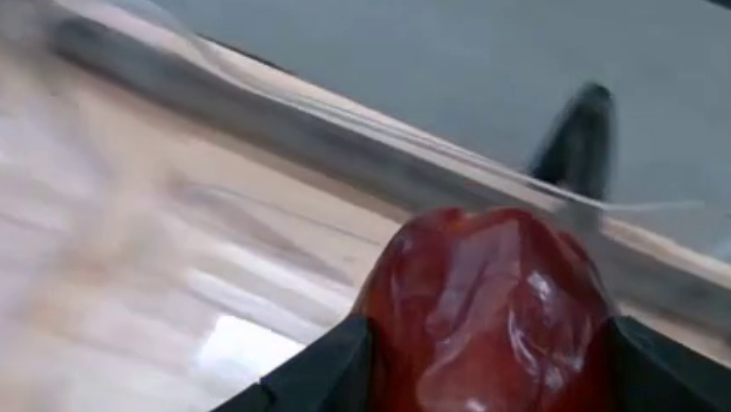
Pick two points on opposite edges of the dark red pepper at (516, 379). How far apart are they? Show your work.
Physical size ≈ 4.0 cm
Endpoints: (371, 379), (610, 379)
Apparent size = 610 − 371 = 239 px
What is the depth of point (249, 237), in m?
0.264
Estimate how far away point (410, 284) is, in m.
0.099
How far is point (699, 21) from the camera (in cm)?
156.1
